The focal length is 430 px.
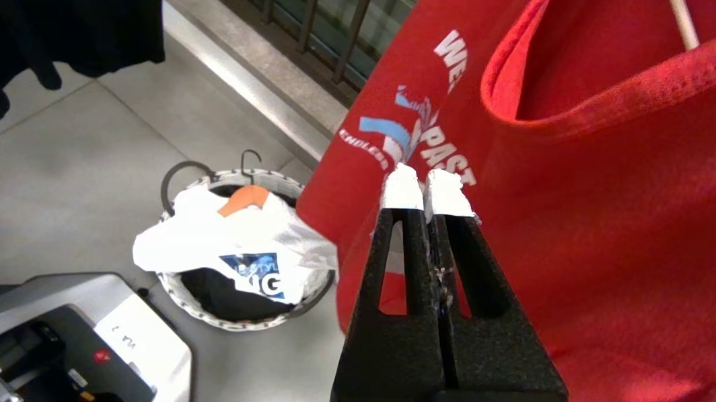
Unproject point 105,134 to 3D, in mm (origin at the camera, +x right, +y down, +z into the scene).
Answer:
(-758, -200, 1350)

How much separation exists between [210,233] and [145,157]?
570 mm

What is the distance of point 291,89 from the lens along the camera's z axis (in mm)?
1223

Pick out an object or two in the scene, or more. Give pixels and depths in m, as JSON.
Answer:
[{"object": "white printed cloth", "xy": [234, 251], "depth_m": 0.920}]

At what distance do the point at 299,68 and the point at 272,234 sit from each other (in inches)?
21.08

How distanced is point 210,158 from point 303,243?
2.009 ft

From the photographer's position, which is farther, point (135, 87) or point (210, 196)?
point (135, 87)

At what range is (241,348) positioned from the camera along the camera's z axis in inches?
42.65

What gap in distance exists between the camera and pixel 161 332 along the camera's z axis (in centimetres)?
94.2

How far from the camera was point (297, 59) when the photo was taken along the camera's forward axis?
4.045 feet

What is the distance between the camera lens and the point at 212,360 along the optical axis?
3.482ft

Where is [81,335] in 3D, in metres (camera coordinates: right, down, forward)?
(-0.562, 0.274, 0.916)

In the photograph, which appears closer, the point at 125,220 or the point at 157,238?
the point at 157,238

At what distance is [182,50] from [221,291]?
97.4 centimetres

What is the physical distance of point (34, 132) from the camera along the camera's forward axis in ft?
4.227

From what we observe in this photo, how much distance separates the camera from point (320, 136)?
1272 millimetres

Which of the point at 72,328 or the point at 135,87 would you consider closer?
the point at 72,328

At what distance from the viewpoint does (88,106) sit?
4.505ft
